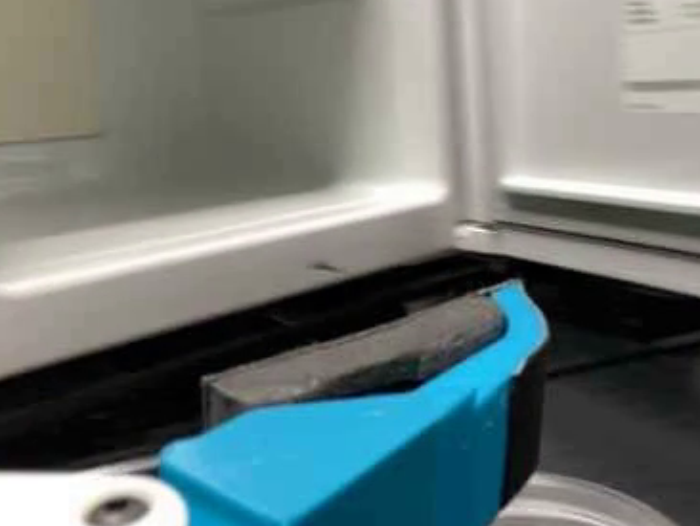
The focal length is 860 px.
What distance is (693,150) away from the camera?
39.9 cm

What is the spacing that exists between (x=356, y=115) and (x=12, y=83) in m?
0.287

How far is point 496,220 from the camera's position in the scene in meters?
0.562

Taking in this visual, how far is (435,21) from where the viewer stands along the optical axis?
1.807 ft

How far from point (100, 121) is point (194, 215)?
0.228 meters

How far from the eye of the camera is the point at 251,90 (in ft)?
2.426

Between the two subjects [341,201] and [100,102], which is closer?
[341,201]

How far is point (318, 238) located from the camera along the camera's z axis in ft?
1.649

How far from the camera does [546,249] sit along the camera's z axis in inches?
20.36

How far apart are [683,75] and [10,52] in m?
0.534

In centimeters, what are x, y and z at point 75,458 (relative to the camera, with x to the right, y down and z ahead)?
(-12.5, 8.8, 41.1)

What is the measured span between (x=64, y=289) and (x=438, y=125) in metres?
0.276

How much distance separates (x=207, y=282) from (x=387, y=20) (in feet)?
0.803

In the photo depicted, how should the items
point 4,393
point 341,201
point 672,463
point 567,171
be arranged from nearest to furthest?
point 672,463 < point 4,393 < point 567,171 < point 341,201

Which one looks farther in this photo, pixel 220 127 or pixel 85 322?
pixel 220 127

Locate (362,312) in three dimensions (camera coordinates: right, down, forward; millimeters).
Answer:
(8, 30, 517)

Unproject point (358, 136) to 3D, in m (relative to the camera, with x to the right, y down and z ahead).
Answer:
(0.006, -0.095, 0.642)

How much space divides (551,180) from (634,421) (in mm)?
170

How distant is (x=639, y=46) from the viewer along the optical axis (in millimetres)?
416

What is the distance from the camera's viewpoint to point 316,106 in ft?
2.217

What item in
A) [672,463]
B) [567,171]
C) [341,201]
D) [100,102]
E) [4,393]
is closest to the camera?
[672,463]

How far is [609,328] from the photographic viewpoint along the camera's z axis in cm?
51.8

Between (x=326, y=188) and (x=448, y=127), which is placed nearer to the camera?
(x=448, y=127)
